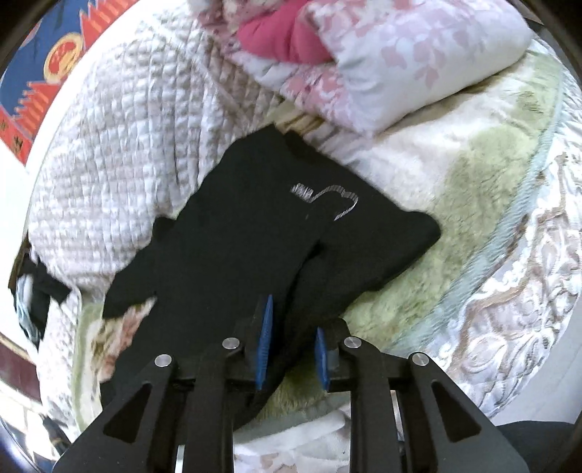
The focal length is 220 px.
Which is closer to where the photo was taken from, the surface at 442,127 or the surface at 458,173?
the surface at 458,173

Say the depth of the surface at 379,299. Round it.
around 0.12 m

dist the surface at 427,163 to the surface at 379,299? Round it.
around 0.10 m

